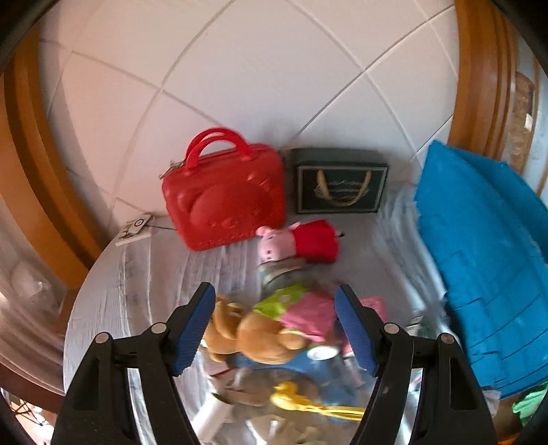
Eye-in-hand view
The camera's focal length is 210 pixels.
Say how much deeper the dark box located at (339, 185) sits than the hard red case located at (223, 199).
11.7 cm
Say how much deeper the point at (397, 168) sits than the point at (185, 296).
26.0 cm
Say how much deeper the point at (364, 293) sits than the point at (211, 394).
16.0 cm
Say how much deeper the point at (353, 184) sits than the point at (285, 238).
8.7 cm
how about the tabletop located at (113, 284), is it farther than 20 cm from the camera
yes
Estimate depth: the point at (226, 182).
42.4 cm
